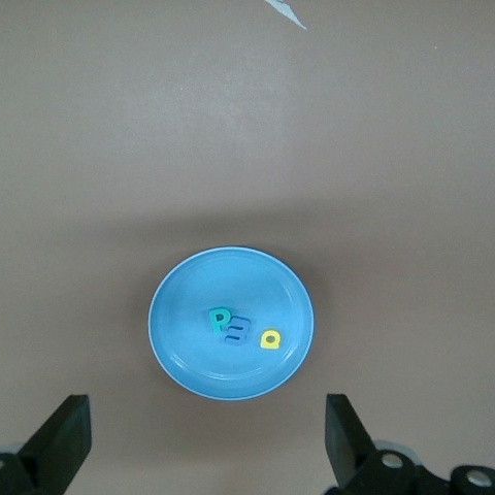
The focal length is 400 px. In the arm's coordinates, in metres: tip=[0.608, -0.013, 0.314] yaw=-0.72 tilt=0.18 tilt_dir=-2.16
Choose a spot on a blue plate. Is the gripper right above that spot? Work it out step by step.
Blue plate: pixel (185, 356)
Where the gripper would land: (218, 233)
Offset right in the image ≈ -0.047 m
Offset up in the image ≈ -0.153 m
Image right, in the arm's axes = (cos(yaw), sin(yaw)) = (cos(-0.72), sin(-0.72)) = (0.752, -0.659)
Image up, in the arm's axes = (-sin(yaw), cos(yaw)) = (0.659, 0.752)
Move = offset right * image right + offset up * image up = -0.047 * (0.752, -0.659) + (-0.153) * (0.659, 0.752) = (-0.136, -0.084) m
New position = tip + move = (0.608, -0.013) + (-0.136, -0.084) = (0.472, -0.097) m
Distance to move = sqrt((-0.136)^2 + (-0.084)^2) = 0.160 m
Lined up (within 0.02 m)? 0.160 >= 0.02, so no
